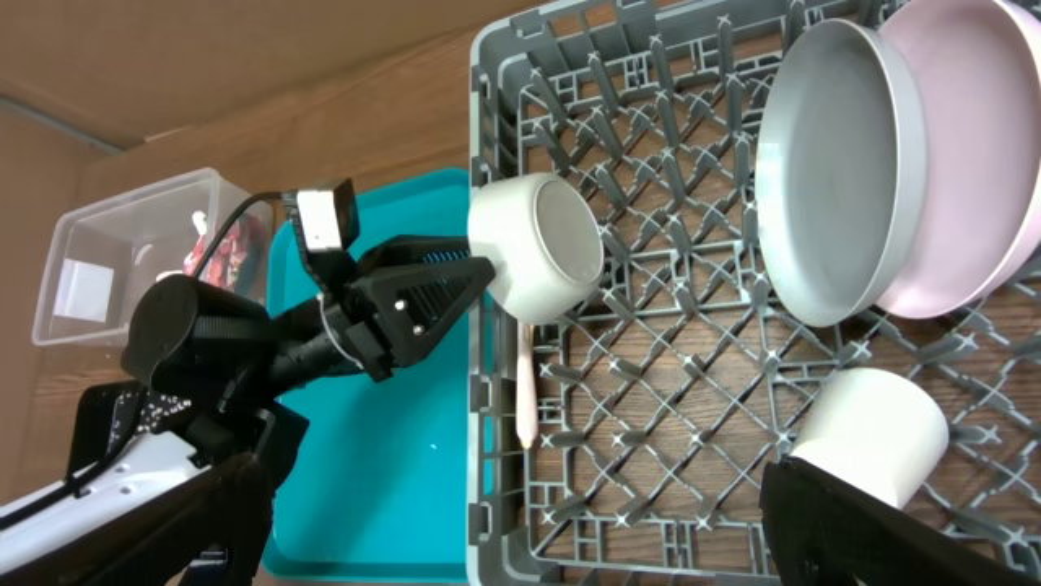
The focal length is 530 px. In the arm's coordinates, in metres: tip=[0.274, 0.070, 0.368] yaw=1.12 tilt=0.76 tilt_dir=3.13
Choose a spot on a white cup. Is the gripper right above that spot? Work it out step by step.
White cup: at (872, 438)
Going straight down, the gripper lands at: (689, 438)
Gap right in the picture: about 0.107 m
Gap up in the picture: about 0.004 m
Picture right, in the arm's axes = (cos(yaw), sin(yaw)) = (cos(1.12), sin(1.12)) = (0.436, 0.900)
Picture up, in the arm's axes = (-sin(yaw), cos(yaw)) = (-0.900, 0.436)
Move = gap right * picture right + gap up * picture up = 0.107 * (0.436, 0.900) + 0.004 * (-0.900, 0.436) = (0.043, 0.098) m
Goal = tip + move = (0.274, 0.070) + (0.043, 0.098) = (0.317, 0.168) m
Length of the move = sqrt(0.043^2 + 0.098^2) = 0.107 m
Lined up (within 0.02 m)? 0.107 >= 0.02, so no
